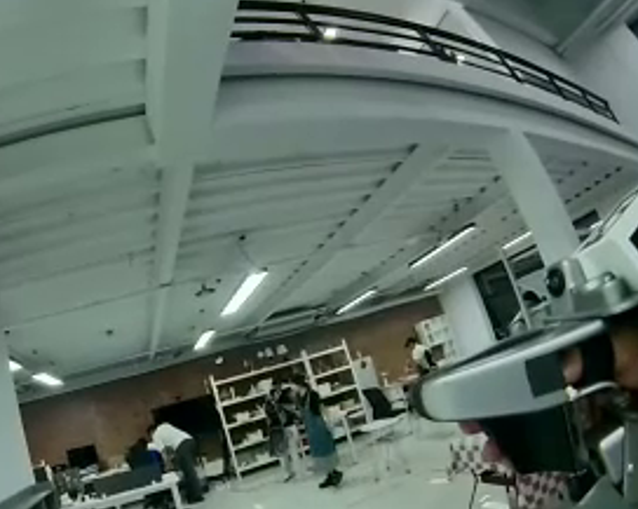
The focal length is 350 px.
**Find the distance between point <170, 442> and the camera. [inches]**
Approximately 160 in

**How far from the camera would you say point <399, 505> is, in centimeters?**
Approximately 323 cm

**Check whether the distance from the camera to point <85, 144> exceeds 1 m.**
Yes

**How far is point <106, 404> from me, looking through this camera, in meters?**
Approximately 3.85 m

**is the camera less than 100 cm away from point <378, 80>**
No

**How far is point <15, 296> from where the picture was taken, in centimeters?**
Approximately 224 cm

